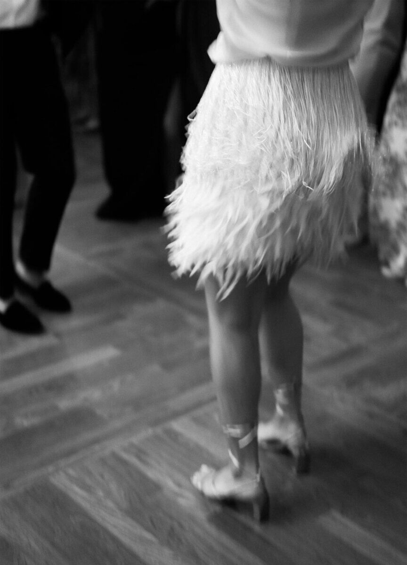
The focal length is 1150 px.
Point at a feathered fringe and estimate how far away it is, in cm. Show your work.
Location: (268, 172)
Opposite edges: (200, 283), (341, 65)
Size in the image = √((341 − 200)² + (283 − 65)²) = 260 px
Physical size ≈ 51.5 cm
Depth = focal length × physical size ÷ size in the image = 1150 × 51.5 ÷ 260 = 227.8 cm
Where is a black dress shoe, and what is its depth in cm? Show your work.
Location: (45, 296)
Opposite edges: (16, 282), (71, 308)
Size in the image = √((71 − 16)² + (308 − 282)²) = 61 px
Physical size ≈ 19.5 cm
Depth = focal length × physical size ÷ size in the image = 1150 × 19.5 ÷ 61 = 367.6 cm
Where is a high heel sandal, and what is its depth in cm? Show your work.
Location: (237, 474)
Opposite edges: (235, 426), (254, 519)
Size in the image = √((254 − 235)² + (519 − 426)²) = 95 px
Physical size ≈ 20.8 cm
Depth = focal length × physical size ÷ size in the image = 1150 × 20.8 ÷ 95 = 251.8 cm
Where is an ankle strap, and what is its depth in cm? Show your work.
Location: (241, 432)
Opposite edges: (223, 429), (256, 435)
Size in the image = √((256 − 223)² + (435 − 429)²) = 34 px
Physical size ≈ 7.3 cm
Depth = focal length × physical size ÷ size in the image = 1150 × 7.3 ÷ 34 = 246.9 cm
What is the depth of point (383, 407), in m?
2.991
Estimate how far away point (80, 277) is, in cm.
394.7
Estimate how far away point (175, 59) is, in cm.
441.5
